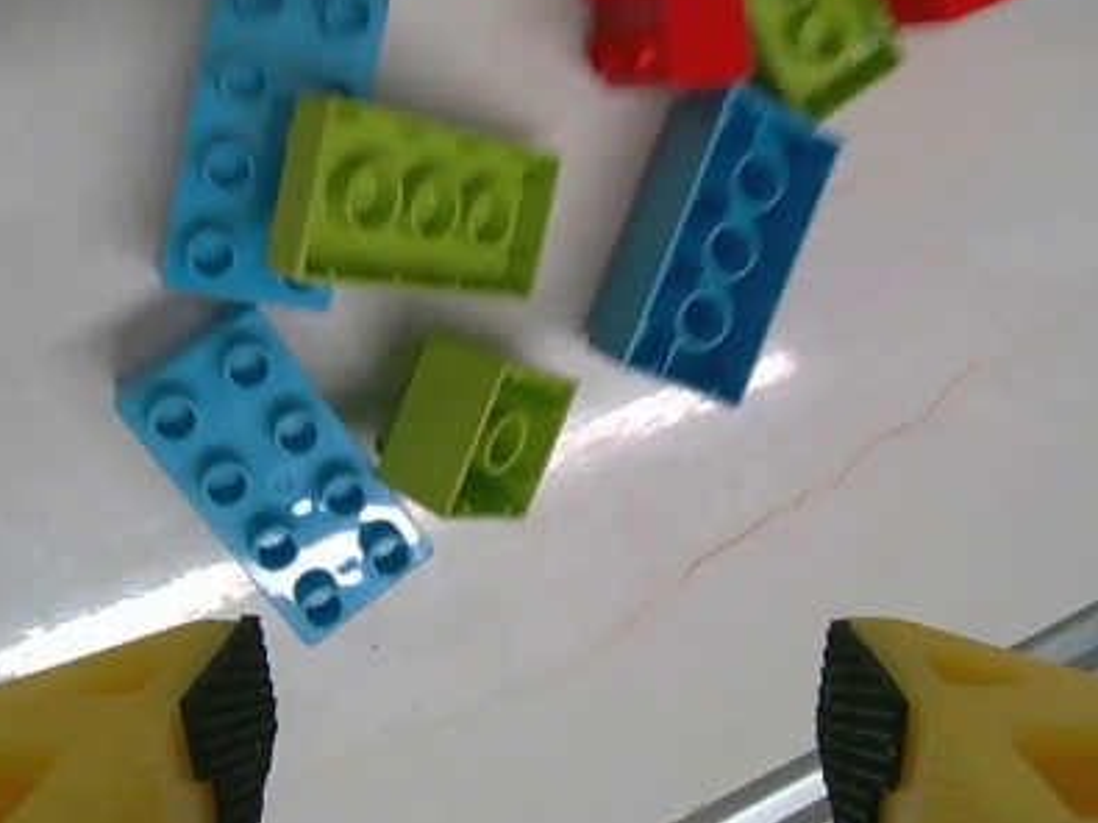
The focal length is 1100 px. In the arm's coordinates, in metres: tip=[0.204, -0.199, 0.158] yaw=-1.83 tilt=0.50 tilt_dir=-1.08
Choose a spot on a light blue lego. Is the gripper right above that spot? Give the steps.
Light blue lego: pixel (296, 29)
Where the gripper would land: (299, 381)
Offset right in the image ~ 0.001 m
Offset up in the image ~ 0.066 m
Image right, in the arm's axes = (cos(yaw), sin(yaw)) = (cos(-1.83), sin(-1.83)) = (-0.256, -0.967)
Image up, in the arm's axes = (-sin(yaw), cos(yaw)) = (0.967, -0.256)
Move = offset right * image right + offset up * image up = 0.001 * (-0.256, -0.967) + 0.066 * (0.967, -0.256) = (0.064, -0.018) m
New position = tip + move = (0.204, -0.199) + (0.064, -0.018) = (0.268, -0.217) m
Distance to move = sqrt(0.064**2 + (-0.018)**2) = 0.066 m
Lined up (within 0.02 m)? 0.066 >= 0.02, so no
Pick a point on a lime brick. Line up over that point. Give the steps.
Lime brick: pixel (396, 198)
Where the gripper would land: (299, 381)
Offset right in the image ~ 0.017 m
Offset up in the image ~ 0.034 m
Image right, in the arm's axes = (cos(yaw), sin(yaw)) = (cos(-1.83), sin(-1.83)) = (-0.256, -0.967)
Image up, in the arm's axes = (-sin(yaw), cos(yaw)) = (0.967, -0.256)
Move = offset right * image right + offset up * image up = 0.017 * (-0.256, -0.967) + 0.034 * (0.967, -0.256) = (0.029, -0.025) m
New position = tip + move = (0.204, -0.199) + (0.029, -0.025) = (0.233, -0.224) m
Distance to move = sqrt(0.029**2 + (-0.025)**2) = 0.038 m
Lined up before moving (within 0.02 m)? 0.038 >= 0.02, so no
